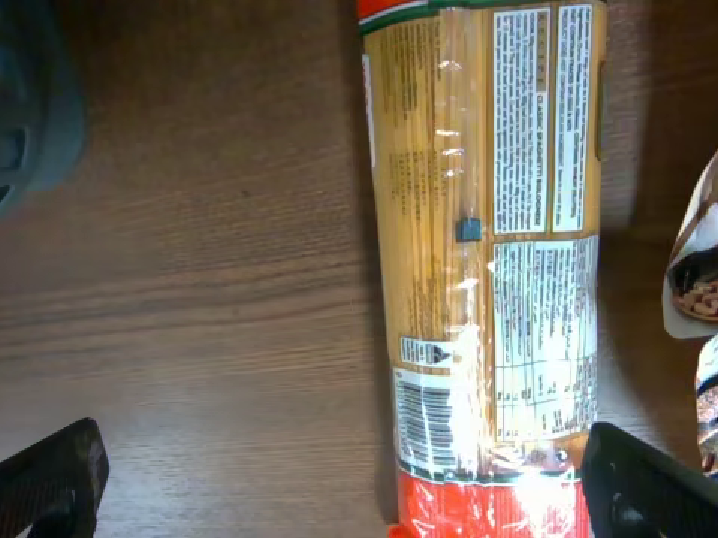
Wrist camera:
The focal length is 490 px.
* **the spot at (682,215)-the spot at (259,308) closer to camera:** The spot at (682,215).
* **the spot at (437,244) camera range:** 0.18 m.
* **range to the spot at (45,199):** 0.25 m.
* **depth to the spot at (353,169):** 0.21 m.
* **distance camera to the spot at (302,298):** 0.23 m.
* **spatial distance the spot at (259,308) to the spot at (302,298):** 0.02 m.
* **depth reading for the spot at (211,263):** 0.24 m.
